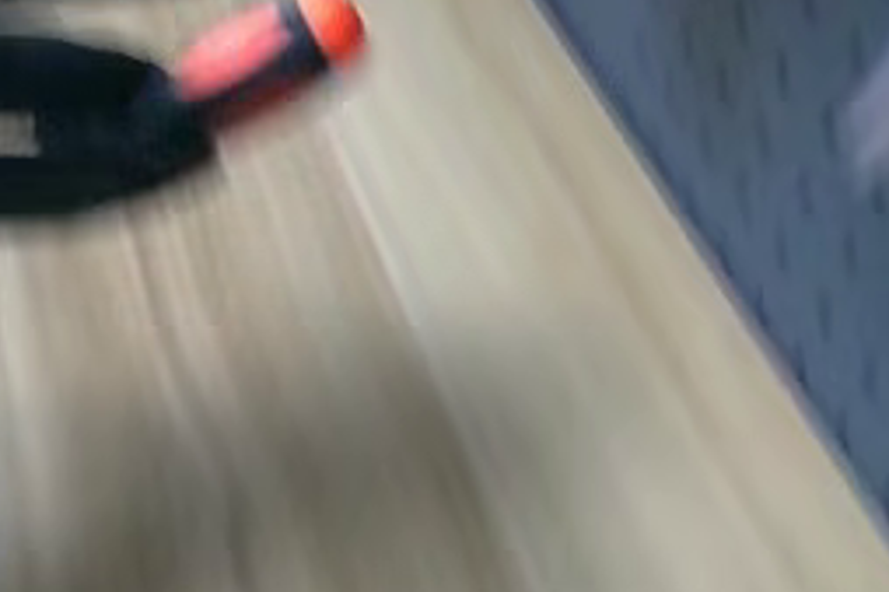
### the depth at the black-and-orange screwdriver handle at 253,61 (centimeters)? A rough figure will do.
32 cm

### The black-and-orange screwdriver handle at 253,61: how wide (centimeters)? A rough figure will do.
2 cm

